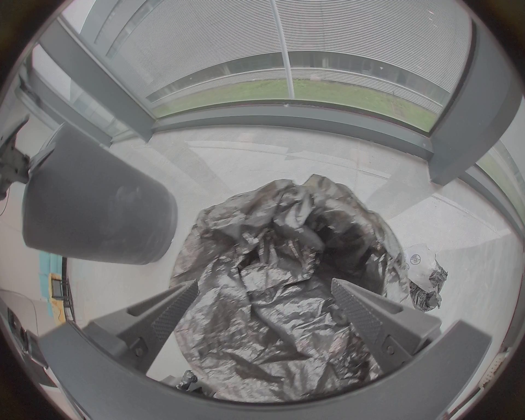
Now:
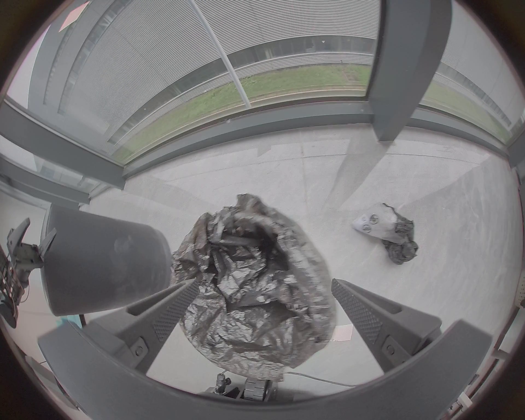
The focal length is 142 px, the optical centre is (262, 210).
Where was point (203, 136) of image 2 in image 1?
[253, 111]
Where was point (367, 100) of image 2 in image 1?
[429, 137]
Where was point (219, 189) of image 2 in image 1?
[254, 172]
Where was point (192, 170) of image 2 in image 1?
[228, 143]
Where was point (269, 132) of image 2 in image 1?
[326, 131]
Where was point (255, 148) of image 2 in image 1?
[307, 142]
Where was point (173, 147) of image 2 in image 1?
[215, 114]
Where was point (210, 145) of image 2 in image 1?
[257, 123]
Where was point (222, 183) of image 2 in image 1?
[260, 166]
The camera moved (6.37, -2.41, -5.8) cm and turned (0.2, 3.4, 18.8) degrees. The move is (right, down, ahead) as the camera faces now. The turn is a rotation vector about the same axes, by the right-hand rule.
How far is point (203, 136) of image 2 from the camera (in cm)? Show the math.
Match in image 1: (253, 111)
Lens distortion: too large to triangulate
Depth by eye: about 49.8 cm
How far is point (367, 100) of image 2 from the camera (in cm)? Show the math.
Match in image 1: (429, 137)
Lens distortion: too large to triangulate
Depth by eye: about 31.6 cm
